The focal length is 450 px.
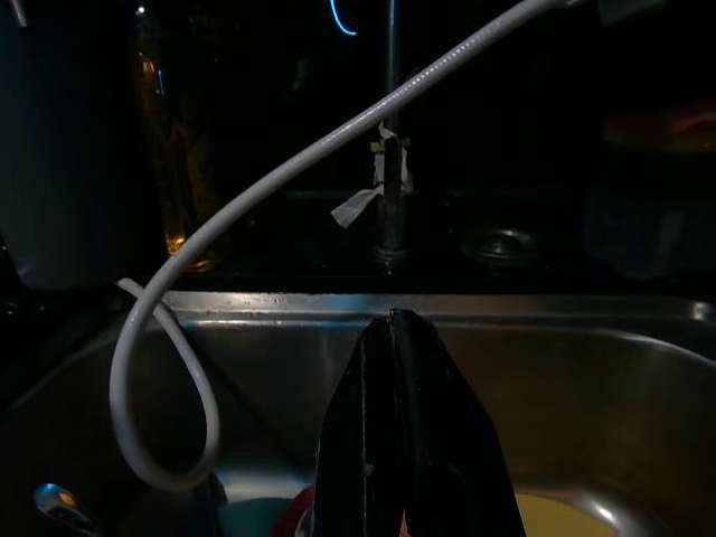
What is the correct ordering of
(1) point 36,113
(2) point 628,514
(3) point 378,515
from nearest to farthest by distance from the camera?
(3) point 378,515, (1) point 36,113, (2) point 628,514

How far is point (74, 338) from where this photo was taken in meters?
0.370

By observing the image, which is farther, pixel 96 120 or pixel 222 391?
pixel 222 391

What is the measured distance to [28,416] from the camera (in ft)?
1.024

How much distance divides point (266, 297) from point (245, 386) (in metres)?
0.085

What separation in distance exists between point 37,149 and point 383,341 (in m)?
0.366

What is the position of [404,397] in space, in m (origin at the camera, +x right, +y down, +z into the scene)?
(0.008, 0.023, 0.078)

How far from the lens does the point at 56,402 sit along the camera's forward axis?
335 mm

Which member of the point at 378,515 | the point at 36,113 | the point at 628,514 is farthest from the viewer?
the point at 628,514

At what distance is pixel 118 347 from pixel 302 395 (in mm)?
198

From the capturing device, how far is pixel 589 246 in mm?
418

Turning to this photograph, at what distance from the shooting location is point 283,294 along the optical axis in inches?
16.22

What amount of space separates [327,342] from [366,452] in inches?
13.06

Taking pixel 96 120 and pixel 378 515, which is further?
pixel 96 120

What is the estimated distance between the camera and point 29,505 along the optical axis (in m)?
0.307

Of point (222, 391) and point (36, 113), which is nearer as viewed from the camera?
point (36, 113)

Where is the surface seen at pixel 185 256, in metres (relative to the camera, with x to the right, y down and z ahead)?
(-0.105, -0.003, 0.278)

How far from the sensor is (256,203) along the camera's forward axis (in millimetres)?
294

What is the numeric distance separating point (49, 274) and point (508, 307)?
389 mm

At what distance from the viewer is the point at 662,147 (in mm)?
335

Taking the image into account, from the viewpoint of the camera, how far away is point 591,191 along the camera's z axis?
0.415 meters

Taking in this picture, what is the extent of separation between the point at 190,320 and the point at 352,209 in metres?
0.172

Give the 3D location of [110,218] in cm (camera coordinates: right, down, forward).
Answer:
(-21.3, -3.7, 39.2)
